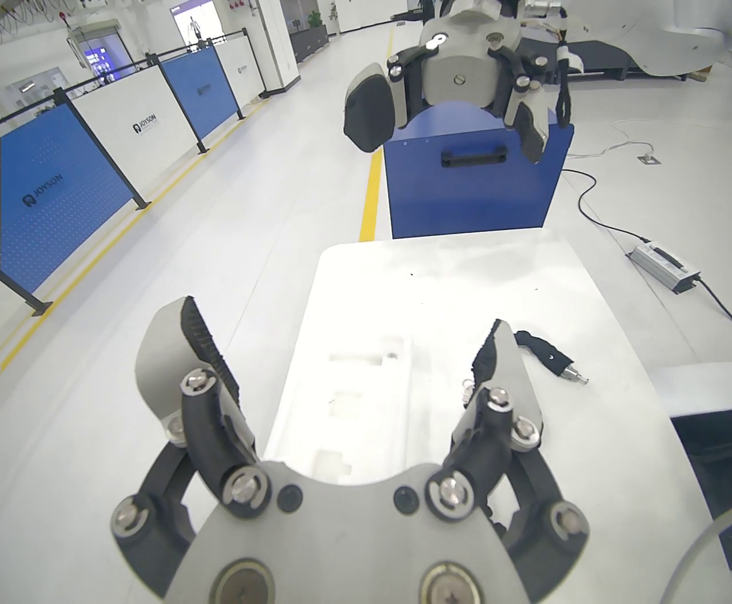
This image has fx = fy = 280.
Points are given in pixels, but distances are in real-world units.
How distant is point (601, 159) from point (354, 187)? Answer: It's about 186.7 centimeters.
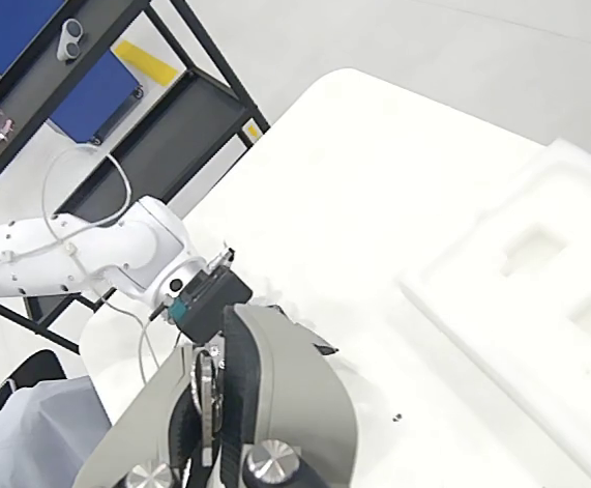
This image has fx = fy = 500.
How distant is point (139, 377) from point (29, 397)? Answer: It's about 21.7 centimeters.
